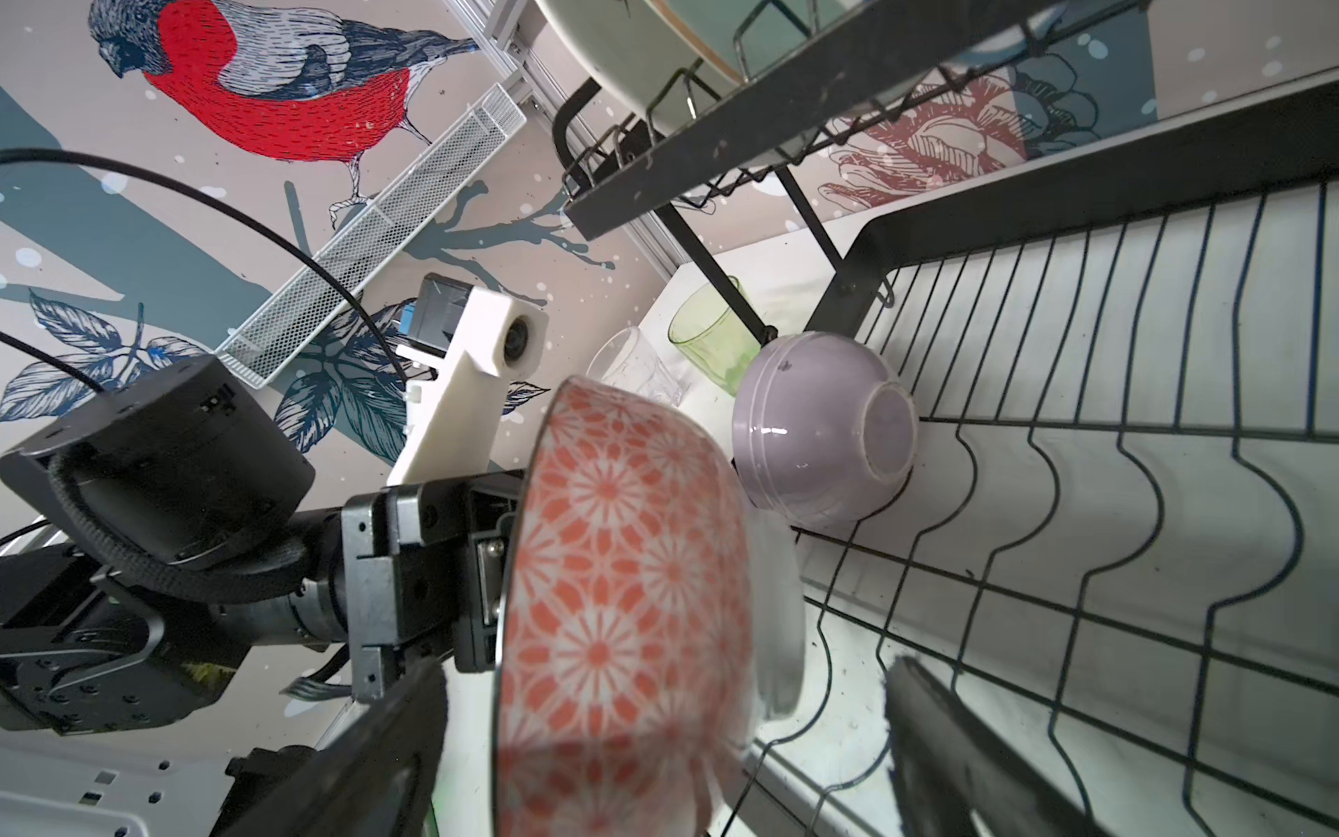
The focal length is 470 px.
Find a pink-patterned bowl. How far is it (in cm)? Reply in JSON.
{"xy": [625, 710], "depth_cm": 7.5}
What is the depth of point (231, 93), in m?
0.543
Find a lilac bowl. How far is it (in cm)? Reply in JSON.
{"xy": [825, 411], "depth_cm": 24.0}
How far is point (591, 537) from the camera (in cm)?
8.4
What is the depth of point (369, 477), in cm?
64.8
